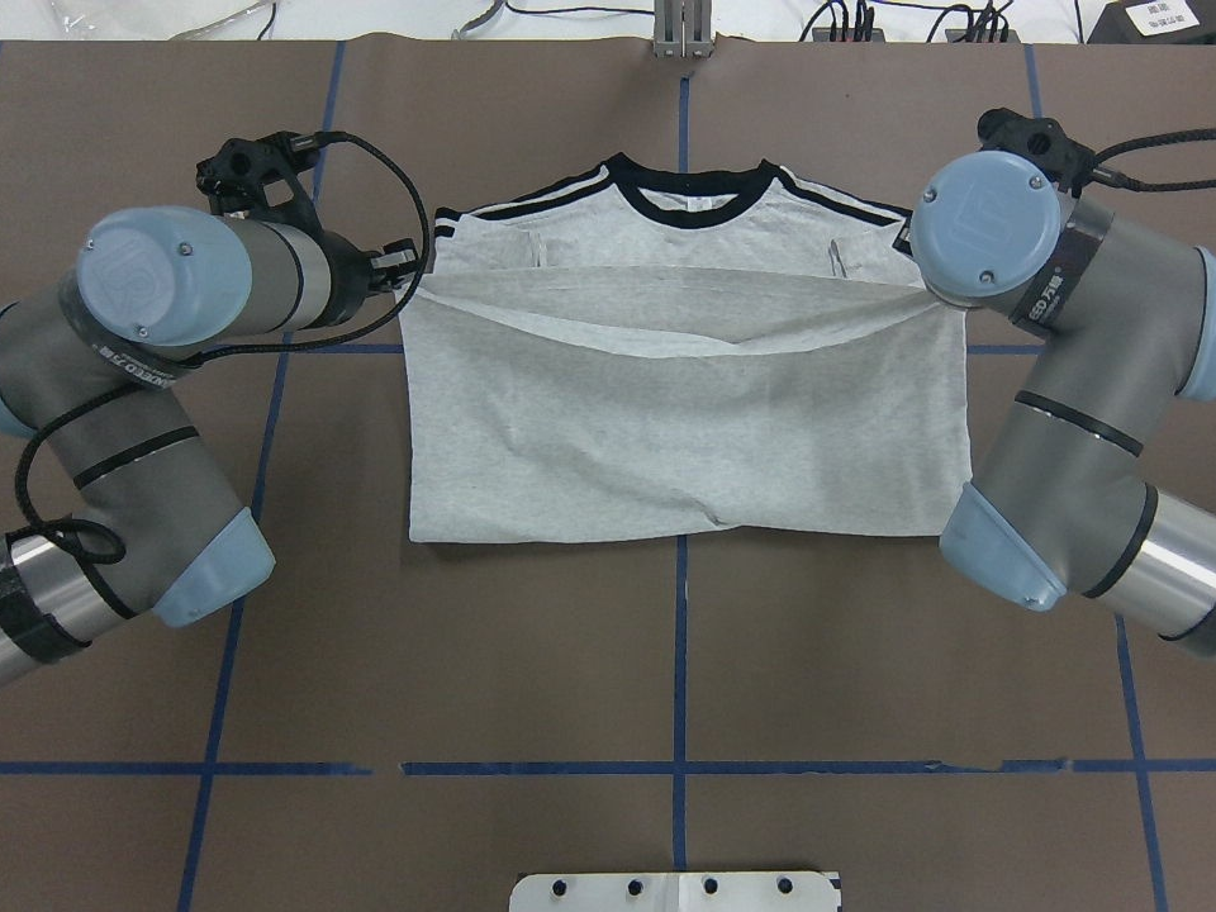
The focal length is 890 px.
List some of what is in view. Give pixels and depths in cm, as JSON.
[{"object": "aluminium frame post", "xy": [680, 28], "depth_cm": 99.2}]
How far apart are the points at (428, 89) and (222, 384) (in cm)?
40.7
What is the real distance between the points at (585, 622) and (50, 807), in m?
0.465
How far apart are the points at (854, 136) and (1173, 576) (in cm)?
67.1
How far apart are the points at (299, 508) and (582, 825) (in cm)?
39.1
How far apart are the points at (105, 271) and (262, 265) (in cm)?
8.0
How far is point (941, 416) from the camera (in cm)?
85.3
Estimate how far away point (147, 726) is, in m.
0.763
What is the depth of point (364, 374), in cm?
88.9
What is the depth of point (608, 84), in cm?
101.8
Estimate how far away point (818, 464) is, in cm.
84.6
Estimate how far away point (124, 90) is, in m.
1.013
